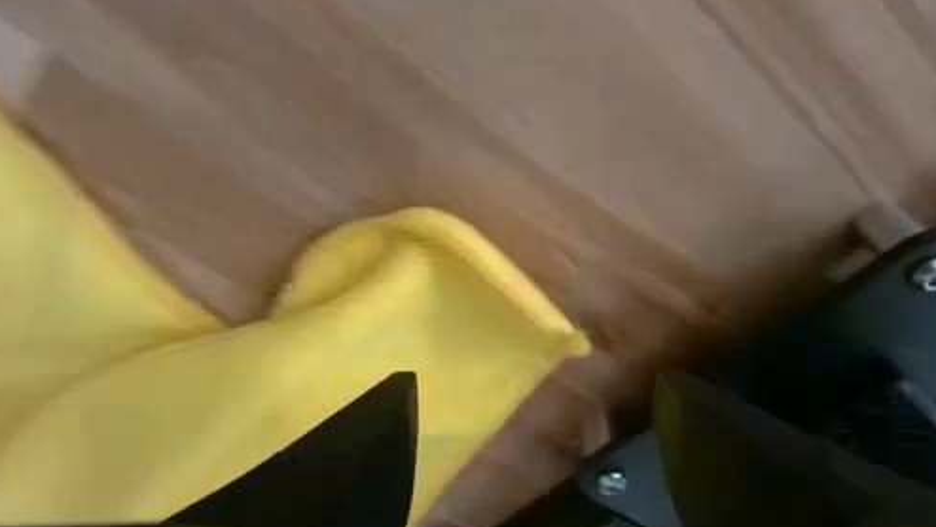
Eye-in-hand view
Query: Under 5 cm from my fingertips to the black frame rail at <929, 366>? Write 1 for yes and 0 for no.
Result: 0
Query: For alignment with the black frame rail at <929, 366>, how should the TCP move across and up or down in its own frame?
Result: 11.0 cm to the right, 2.1 cm down
